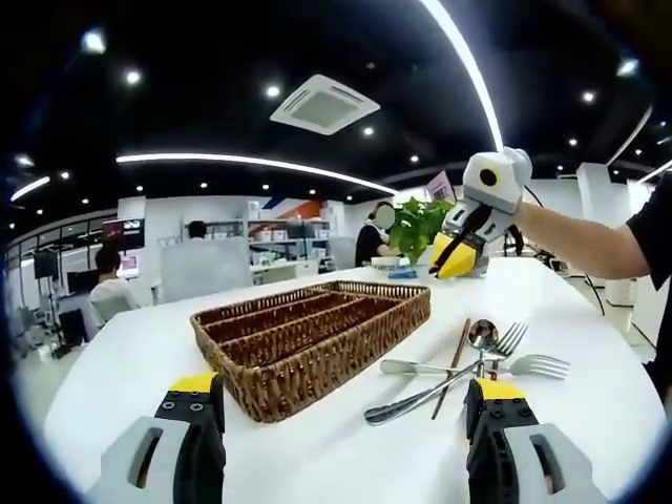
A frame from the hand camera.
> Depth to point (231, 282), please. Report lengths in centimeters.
Close to 92.4 cm.
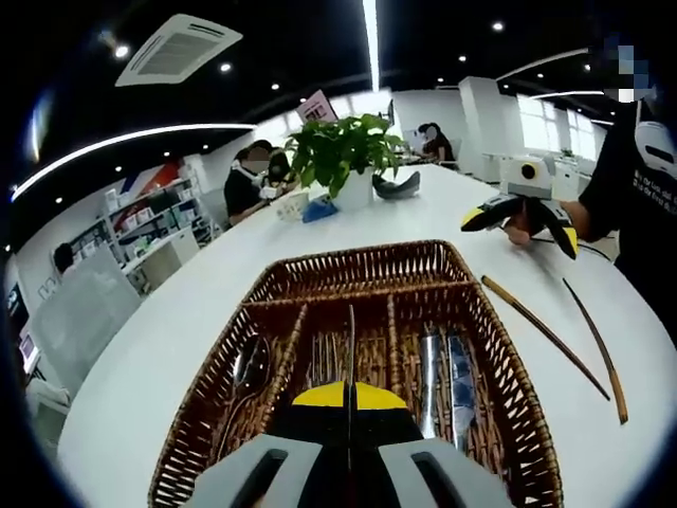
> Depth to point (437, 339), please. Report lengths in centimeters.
Close to 19.2 cm.
